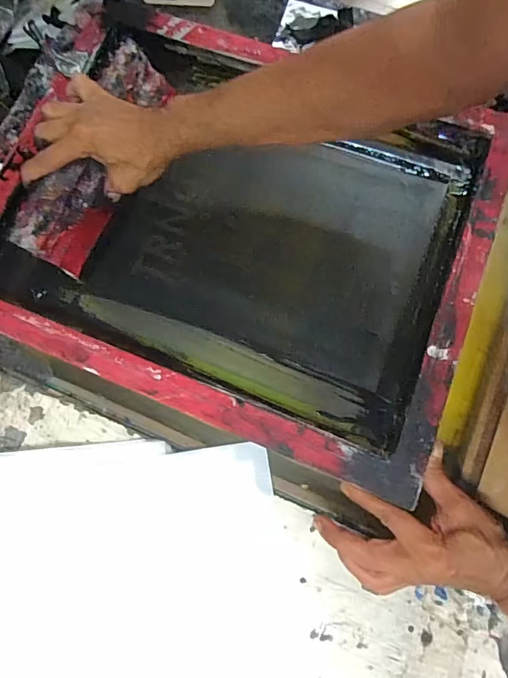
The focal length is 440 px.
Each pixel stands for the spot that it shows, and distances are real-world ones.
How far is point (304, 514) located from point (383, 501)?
0.269 feet

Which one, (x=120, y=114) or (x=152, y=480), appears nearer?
(x=120, y=114)

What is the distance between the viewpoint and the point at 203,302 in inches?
18.22

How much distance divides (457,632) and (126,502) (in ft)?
1.06

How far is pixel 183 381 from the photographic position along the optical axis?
0.42 metres

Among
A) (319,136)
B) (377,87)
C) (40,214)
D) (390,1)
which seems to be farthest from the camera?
(390,1)

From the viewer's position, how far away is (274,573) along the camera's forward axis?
0.43m

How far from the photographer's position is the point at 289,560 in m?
0.43

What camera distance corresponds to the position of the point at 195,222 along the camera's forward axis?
47.7 cm

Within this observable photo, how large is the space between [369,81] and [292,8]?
0.972 feet

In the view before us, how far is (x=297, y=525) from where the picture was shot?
0.44m

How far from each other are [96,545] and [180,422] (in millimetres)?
137

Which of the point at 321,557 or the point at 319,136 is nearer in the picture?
the point at 319,136

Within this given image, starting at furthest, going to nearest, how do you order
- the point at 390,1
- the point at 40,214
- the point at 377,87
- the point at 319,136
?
1. the point at 390,1
2. the point at 40,214
3. the point at 319,136
4. the point at 377,87

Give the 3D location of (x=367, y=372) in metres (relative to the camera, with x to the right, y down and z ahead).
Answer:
(0.113, 0.032, 0.442)

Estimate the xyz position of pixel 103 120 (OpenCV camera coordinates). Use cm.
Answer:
(-13.6, -19.8, 37.7)

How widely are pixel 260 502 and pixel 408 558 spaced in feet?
0.46

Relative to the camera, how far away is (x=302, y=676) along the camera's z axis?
16.53 inches

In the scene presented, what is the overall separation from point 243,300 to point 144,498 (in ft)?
0.72

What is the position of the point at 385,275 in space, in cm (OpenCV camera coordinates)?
(13.8, -6.8, 45.9)

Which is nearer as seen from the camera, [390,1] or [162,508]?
[162,508]

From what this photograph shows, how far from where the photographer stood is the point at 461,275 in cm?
42.4

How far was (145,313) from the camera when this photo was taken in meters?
0.46
